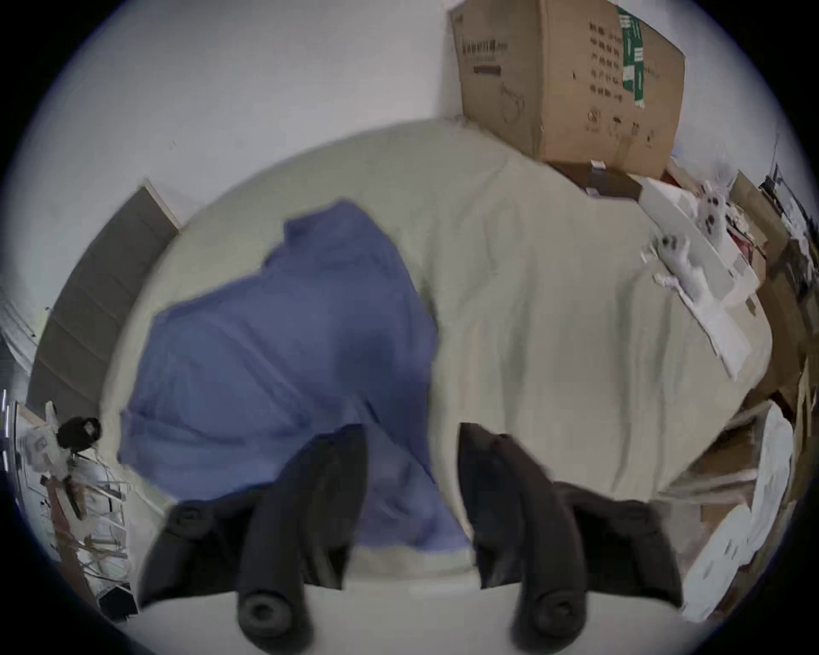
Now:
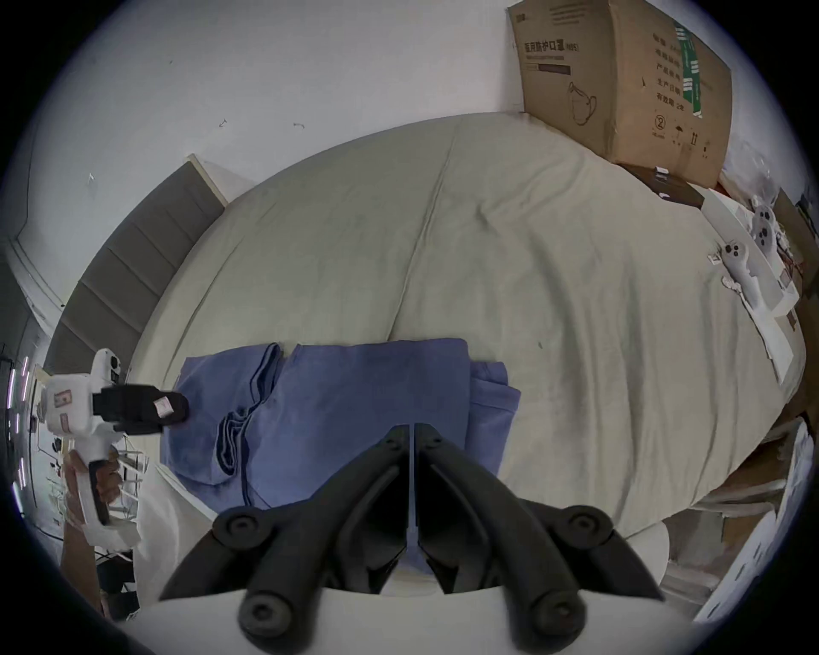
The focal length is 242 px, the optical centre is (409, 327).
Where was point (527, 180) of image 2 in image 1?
[438, 193]
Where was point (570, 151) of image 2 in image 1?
[495, 154]
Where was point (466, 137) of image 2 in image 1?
[395, 148]
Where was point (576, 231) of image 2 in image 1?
[473, 243]
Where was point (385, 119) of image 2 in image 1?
[325, 131]
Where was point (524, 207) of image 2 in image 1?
[427, 223]
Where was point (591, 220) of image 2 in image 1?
[493, 228]
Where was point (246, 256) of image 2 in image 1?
[195, 284]
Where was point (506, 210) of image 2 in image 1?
[408, 229]
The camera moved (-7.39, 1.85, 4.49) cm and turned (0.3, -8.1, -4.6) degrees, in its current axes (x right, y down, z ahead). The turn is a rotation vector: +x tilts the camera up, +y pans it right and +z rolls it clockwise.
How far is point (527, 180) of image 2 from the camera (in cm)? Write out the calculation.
Match in image 1: (438, 193)
Lens distortion: too large to triangulate
Depth by eye ≈ 32.1 cm
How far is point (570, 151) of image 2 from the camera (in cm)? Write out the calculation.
Match in image 1: (495, 154)
Lens distortion: too large to triangulate
Depth by eye ≈ 37.0 cm
